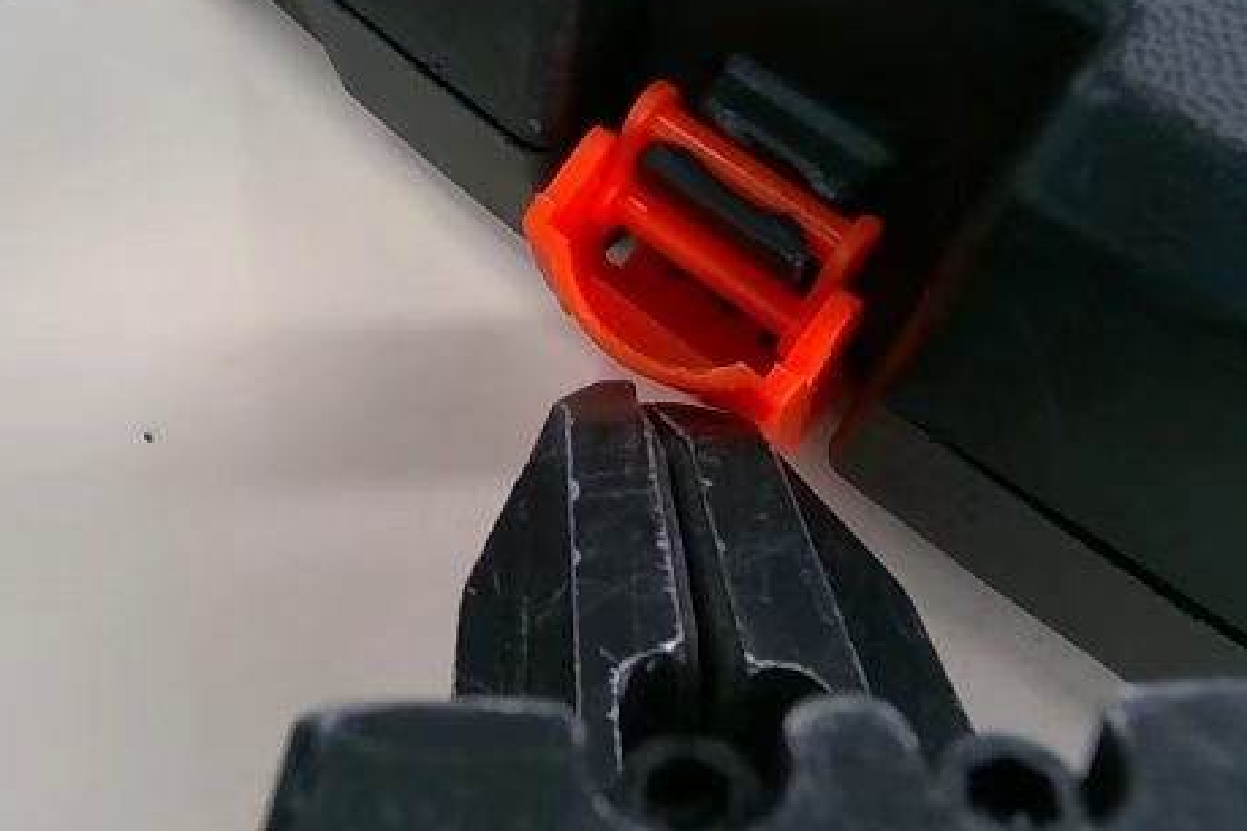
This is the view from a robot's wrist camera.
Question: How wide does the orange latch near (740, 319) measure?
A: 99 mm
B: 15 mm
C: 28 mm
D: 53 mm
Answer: C

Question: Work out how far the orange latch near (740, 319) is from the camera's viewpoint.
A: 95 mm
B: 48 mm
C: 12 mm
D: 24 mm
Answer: A

